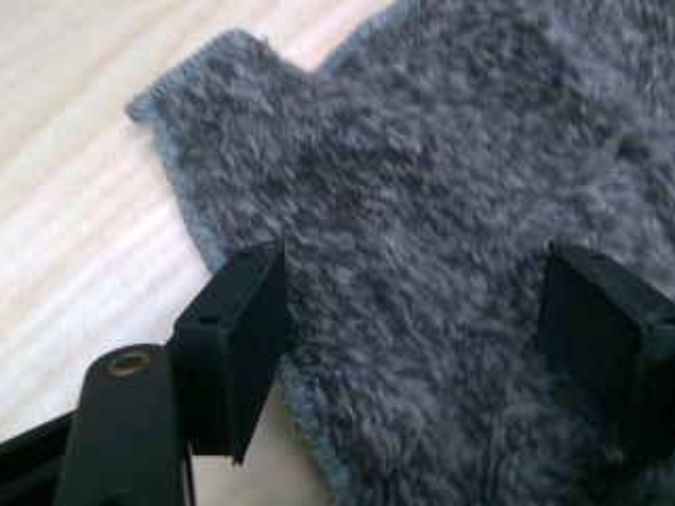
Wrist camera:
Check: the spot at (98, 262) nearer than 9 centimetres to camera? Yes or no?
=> No.
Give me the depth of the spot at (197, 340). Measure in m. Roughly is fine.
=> About 0.07 metres.
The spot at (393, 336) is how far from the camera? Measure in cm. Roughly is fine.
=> About 9 centimetres.
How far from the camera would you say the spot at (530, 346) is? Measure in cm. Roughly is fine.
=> About 9 centimetres.
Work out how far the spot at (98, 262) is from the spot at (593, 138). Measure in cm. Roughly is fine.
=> About 13 centimetres.
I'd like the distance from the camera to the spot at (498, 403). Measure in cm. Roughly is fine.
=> About 9 centimetres.
